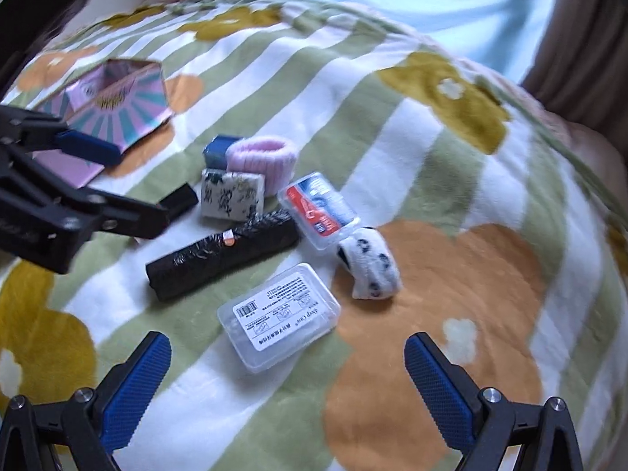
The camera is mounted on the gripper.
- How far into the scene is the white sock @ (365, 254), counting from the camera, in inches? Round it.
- About 9 in from the camera.
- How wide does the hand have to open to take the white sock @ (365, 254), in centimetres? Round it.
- The white sock @ (365, 254): about 4 cm.
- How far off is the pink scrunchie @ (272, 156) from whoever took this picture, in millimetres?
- Around 259 mm.
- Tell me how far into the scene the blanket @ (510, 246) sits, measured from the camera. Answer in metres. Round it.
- Roughly 0.23 m from the viewpoint.
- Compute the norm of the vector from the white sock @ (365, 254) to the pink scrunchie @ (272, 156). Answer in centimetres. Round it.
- My estimate is 13 cm.
